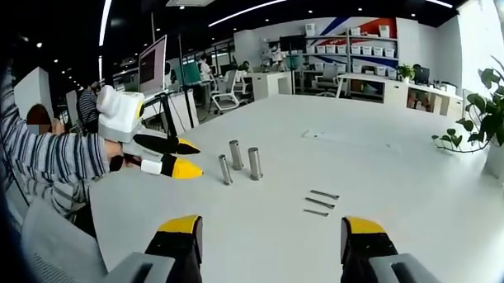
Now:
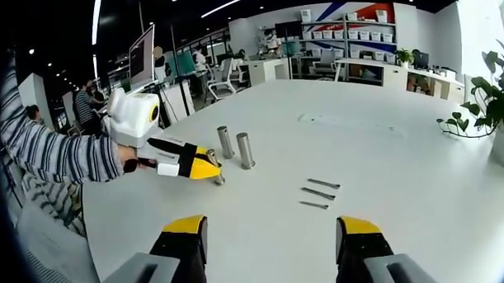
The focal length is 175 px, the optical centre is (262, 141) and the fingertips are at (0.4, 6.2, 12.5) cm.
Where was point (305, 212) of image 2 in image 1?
[307, 220]
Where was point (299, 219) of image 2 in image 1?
[301, 227]
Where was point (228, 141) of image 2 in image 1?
[238, 154]
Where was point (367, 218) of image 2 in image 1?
[371, 219]
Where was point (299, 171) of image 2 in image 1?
[301, 182]
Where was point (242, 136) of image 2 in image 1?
[253, 150]
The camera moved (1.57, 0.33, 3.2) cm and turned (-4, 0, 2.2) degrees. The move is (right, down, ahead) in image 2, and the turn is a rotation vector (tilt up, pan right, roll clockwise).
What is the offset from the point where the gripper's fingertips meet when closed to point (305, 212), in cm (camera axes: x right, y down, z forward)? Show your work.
Same point in image 1: (307, 220)
Lens distortion: small
Without the rotation = (307, 220) rotated by (4, 0, -2.2) degrees = (308, 204)
Disparity in y = 204 - 212 = -8 px, too small to triangulate
Estimated depth: about 21.3 cm
Right of the camera: about 5.6 cm
Down from the camera: about 9.4 cm
From the fingertips = (right, down, depth) - fingertips = (5.6, 9.4, 21.3) - (0.4, 6.2, 12.5) = (5.2, 3.2, 8.8) cm
Between the fingers? no
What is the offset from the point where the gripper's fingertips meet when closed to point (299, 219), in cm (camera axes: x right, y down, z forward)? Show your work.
Same point in image 1: (301, 227)
Lens distortion: too large to triangulate
Estimated depth: about 20.5 cm
Right of the camera: about 4.6 cm
Down from the camera: about 10.1 cm
From the fingertips = (right, down, depth) - fingertips = (4.6, 10.1, 20.5) - (0.4, 6.2, 12.5) = (4.2, 3.9, 8.0) cm
Between the fingers? no
